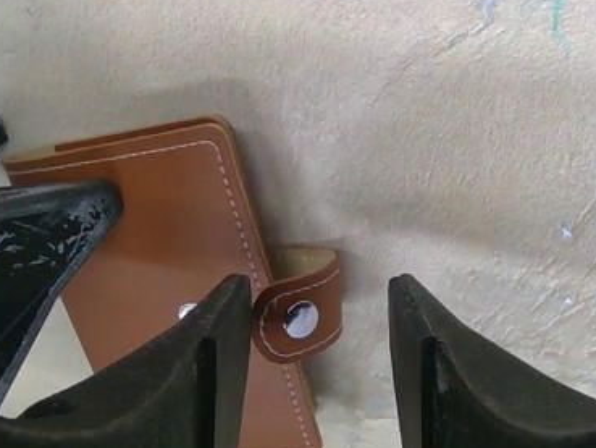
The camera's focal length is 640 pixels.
Give me the depth of the surface at (x=296, y=49). Round it. 16 cm.
Give me the depth of the surface at (x=18, y=67). Round it. 19 cm.
Give me the depth of the surface at (x=34, y=301). Round it. 16 cm.
